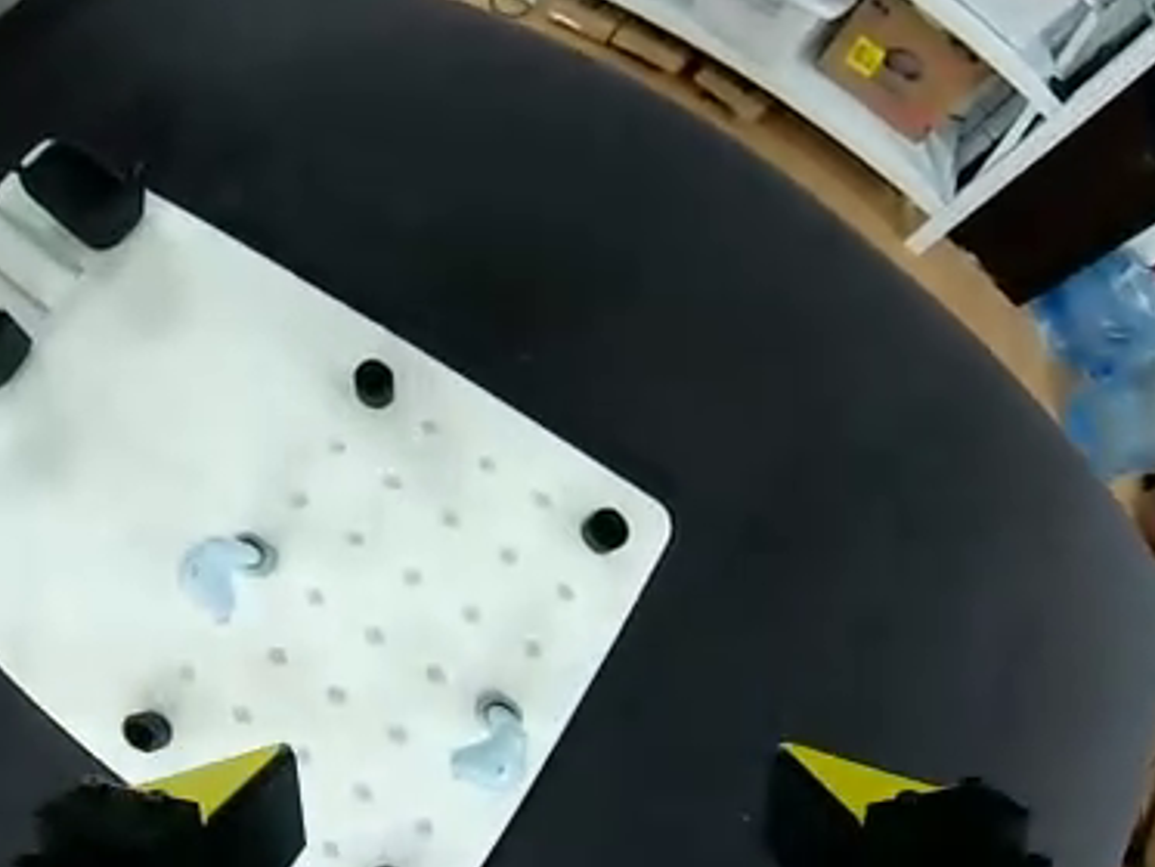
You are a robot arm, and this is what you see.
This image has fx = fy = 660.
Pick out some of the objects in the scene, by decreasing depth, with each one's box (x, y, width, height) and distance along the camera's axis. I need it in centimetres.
- black plastic block: [19, 142, 127, 109], 15.0 cm
- light blue plastic part: [452, 697, 78, 96], 14.4 cm
- light blue plastic part: [180, 536, 96, 89], 13.9 cm

